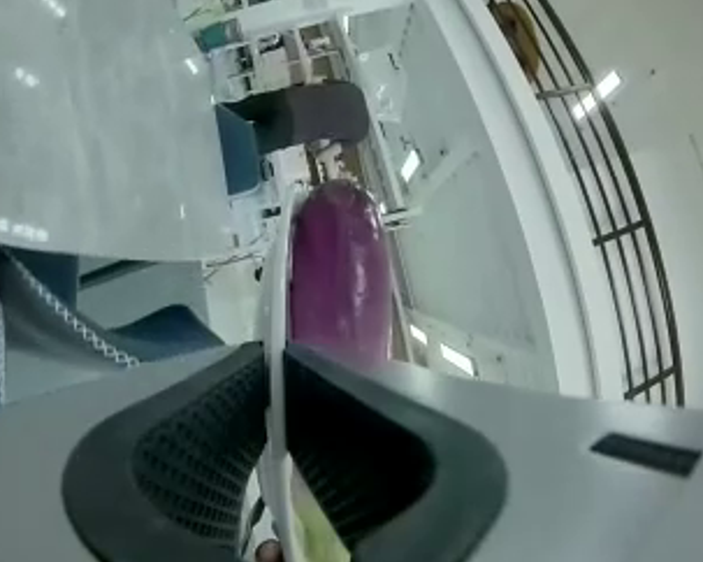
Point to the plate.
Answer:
(272, 328)

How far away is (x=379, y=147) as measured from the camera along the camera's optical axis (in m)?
2.777

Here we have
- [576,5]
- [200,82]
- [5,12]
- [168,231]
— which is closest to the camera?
[5,12]

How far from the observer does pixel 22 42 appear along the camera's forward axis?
0.194 metres

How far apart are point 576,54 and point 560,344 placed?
2.656 meters

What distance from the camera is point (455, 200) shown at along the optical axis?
14.120 feet

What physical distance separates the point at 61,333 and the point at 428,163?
15.177ft

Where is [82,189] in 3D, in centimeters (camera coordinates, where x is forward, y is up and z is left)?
(31.2, 8.8, 30.0)

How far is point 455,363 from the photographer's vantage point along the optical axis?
16.163ft

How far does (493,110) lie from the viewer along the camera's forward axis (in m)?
2.621

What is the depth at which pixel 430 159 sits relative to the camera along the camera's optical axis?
4376 millimetres

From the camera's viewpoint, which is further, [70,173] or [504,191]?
[504,191]

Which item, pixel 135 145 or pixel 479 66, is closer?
pixel 135 145

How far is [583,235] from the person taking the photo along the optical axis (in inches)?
102.76

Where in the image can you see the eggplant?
(339, 263)

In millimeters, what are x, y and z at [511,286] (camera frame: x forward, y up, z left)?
(3633, -107, -1612)

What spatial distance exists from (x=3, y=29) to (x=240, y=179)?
0.820 meters

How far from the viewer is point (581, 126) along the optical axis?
2907mm

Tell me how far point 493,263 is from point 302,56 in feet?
9.556
